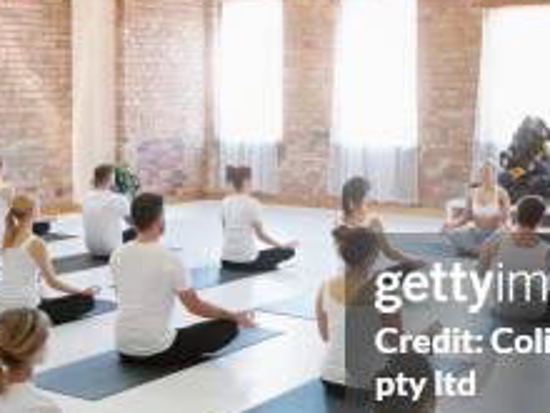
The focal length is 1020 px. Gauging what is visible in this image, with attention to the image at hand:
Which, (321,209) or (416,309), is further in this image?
(321,209)

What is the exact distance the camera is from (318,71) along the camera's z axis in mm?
10428

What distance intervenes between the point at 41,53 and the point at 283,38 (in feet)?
8.39

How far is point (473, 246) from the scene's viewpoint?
7831 mm

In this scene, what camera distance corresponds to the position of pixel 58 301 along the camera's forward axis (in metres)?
5.50

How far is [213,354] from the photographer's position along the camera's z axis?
193 inches

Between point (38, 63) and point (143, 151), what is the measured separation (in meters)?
1.47

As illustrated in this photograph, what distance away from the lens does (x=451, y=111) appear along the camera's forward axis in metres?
9.66

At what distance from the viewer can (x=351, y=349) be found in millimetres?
4238

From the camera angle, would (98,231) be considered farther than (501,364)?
Yes

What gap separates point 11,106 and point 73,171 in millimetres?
1035

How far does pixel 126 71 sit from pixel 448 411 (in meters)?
6.59

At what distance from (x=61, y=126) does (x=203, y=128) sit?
6.26 feet

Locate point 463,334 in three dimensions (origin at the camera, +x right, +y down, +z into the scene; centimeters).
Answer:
(98, 66, 549)

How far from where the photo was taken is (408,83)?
32.4ft

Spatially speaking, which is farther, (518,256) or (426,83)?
(426,83)

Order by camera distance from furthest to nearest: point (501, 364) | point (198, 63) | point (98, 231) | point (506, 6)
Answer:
point (198, 63) > point (506, 6) > point (98, 231) > point (501, 364)

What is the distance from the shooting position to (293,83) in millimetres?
10573

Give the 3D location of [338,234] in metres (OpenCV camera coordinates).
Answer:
(0.28, 0.12, 4.67)

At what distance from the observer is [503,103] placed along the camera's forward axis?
9.34 meters

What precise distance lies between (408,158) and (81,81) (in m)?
3.26

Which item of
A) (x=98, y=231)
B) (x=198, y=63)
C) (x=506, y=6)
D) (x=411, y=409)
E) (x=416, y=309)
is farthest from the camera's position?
(x=198, y=63)

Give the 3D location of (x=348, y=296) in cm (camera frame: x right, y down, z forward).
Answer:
(29, 36, 417)
